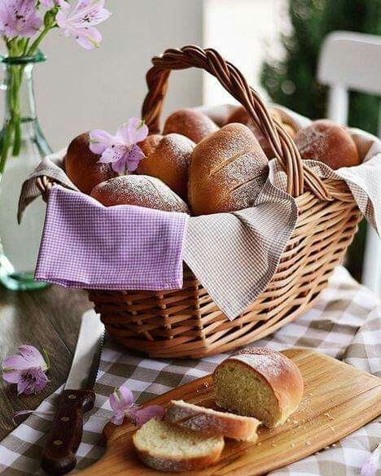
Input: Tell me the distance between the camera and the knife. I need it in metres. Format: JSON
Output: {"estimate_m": 1.16}
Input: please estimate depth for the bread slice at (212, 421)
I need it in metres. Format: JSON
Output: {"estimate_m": 1.09}
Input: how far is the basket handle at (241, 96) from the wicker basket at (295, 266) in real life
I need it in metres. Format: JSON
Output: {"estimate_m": 0.22}
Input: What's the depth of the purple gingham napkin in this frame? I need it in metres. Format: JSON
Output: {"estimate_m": 1.16}
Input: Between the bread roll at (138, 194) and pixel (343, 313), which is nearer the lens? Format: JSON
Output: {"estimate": "bread roll at (138, 194)"}
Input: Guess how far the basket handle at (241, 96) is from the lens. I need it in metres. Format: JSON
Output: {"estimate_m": 1.23}
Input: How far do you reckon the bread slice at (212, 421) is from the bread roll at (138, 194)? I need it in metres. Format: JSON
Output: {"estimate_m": 0.28}
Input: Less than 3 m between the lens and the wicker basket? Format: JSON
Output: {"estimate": true}
